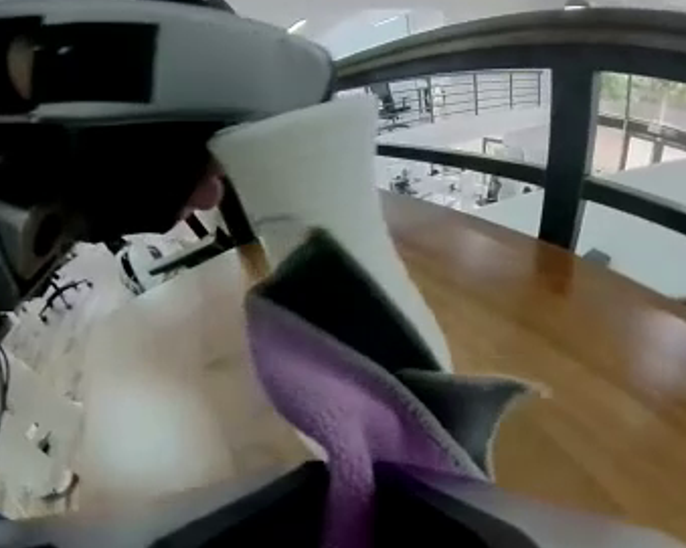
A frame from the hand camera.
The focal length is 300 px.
I'd like to know which is nearer the camera: pixel (173,431) or pixel (405,63).
Pixel (173,431).

I'd like the distance from the camera to pixel (551,318). Round it.
0.26 m.

How far back is pixel (510,443) relative to pixel (484,506), as seen by the camera? Round it.
0.11 m.

Less than 0.2 m between the lens and pixel (203,354)?
No.

